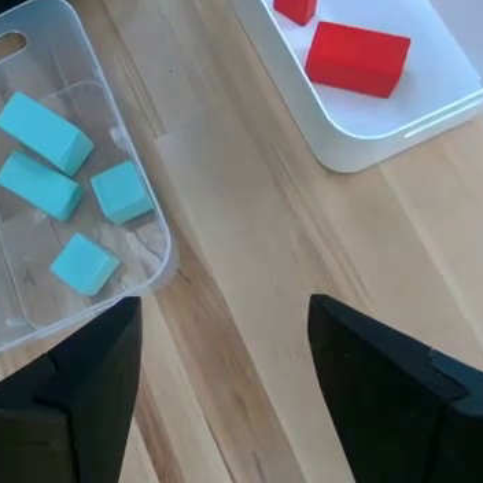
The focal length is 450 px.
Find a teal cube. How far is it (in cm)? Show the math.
Pixel: (44, 132)
Opposite edges: (5, 105), (84, 160)
Span in the image = √((84 − 5)² + (160 − 105)²) = 96 px
Real span ≈ 6.9 cm
Depth = focal length × real span / span in the image = 450 × 6.9 / 96 = 32.3 cm
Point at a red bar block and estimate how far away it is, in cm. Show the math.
Pixel: (358, 56)
Opposite edges: (310, 49), (403, 69)
Span in the image = √((403 − 310)² + (69 − 49)²) = 95 px
Real span ≈ 6.1 cm
Depth = focal length × real span / span in the image = 450 × 6.1 / 95 = 28.9 cm
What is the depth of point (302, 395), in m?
0.286
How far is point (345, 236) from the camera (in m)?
0.301
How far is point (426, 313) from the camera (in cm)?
28.5
